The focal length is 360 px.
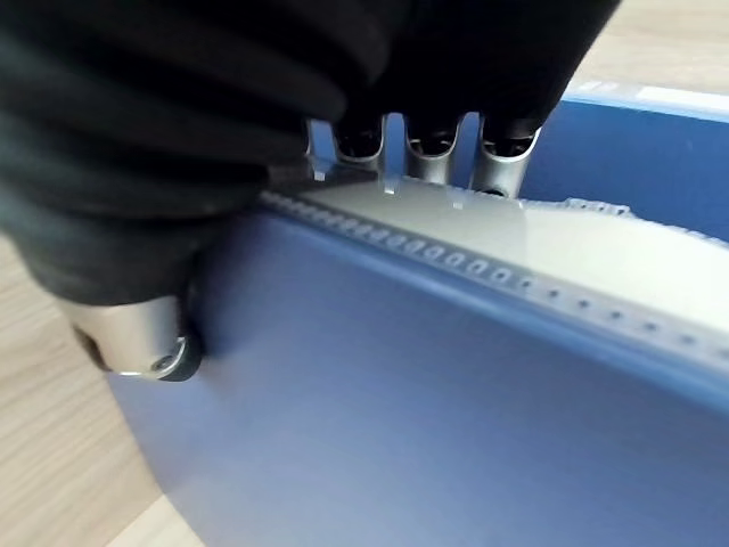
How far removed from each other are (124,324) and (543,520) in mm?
95

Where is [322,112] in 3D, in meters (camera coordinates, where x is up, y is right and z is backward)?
(0.034, -0.004, -0.069)

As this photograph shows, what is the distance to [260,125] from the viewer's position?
0.199 ft

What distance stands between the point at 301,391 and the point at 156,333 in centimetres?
3.8

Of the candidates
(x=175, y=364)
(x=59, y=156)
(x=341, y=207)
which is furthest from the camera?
(x=175, y=364)

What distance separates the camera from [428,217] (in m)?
0.067

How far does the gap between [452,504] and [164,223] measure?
84 millimetres

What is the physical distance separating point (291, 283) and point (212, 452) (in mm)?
111

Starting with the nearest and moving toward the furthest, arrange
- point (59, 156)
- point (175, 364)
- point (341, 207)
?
point (59, 156) < point (341, 207) < point (175, 364)

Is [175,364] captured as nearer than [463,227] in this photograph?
No

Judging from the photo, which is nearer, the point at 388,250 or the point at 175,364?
the point at 388,250

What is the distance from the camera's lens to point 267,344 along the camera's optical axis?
0.290 ft

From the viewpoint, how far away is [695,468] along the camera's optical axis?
4.8 cm

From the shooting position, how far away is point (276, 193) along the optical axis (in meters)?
0.076

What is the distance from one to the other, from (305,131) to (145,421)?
0.555 ft

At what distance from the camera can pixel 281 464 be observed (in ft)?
0.399

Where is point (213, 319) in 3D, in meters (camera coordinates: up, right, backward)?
(-0.007, -0.034, -0.093)

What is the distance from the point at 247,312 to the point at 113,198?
0.039 meters

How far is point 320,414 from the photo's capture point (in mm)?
95

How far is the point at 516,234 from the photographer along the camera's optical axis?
6.1cm

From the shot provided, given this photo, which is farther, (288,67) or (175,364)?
(175,364)

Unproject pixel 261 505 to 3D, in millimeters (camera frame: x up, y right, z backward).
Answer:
(-87, -34, -147)

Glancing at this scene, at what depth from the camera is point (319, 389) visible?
0.296ft
